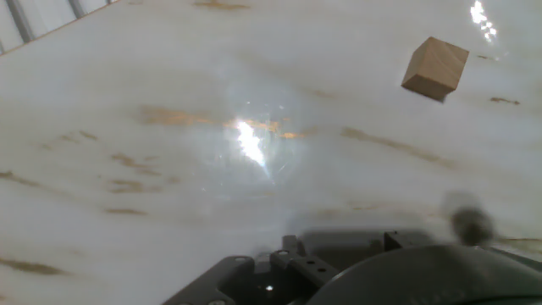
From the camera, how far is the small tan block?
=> 26.2 cm
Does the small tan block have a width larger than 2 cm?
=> yep
